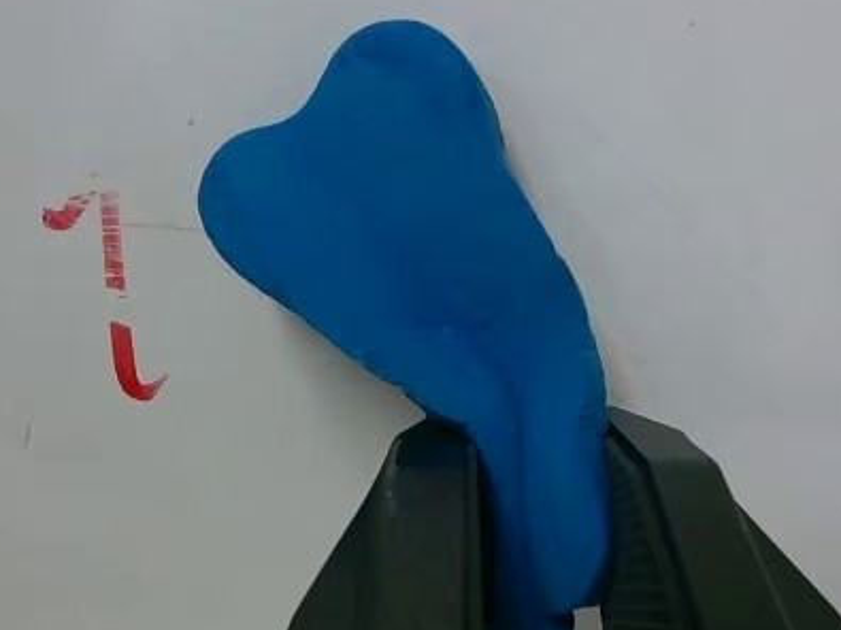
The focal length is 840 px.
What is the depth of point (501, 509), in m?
0.08
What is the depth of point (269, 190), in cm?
9.6
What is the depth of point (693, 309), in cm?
10.7
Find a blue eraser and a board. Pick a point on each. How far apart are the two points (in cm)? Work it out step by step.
Blue eraser: at (373, 209), depth ≈ 9.5 cm
Board: at (805, 79), depth ≈ 9.7 cm
Difference in the image plane ≈ 5.2 cm
Depth difference = 9.7 - 9.5 = 0.2 cm
Distance = √(difference in the image plane² + depth difference²) = √(5.2² + 0.2²) = 5.2 cm
